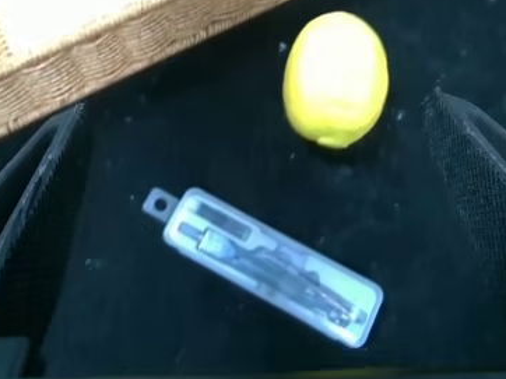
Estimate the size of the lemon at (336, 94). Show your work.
True size ≈ 7.8 cm
Edge pixels: (336, 13), (336, 147)
Apparent size = 147 - 13 = 134 px
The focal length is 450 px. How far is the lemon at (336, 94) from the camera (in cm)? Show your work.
Depth = focal length · true size / apparent size = 450 · 7.8 / 134 = 26.2 cm
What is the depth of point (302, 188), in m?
0.282
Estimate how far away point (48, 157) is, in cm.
9.8
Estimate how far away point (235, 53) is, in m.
0.314
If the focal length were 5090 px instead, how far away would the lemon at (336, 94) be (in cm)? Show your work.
Depth = focal length · true size / apparent size = 5090 · 7.8 / 134 = 296.3 cm
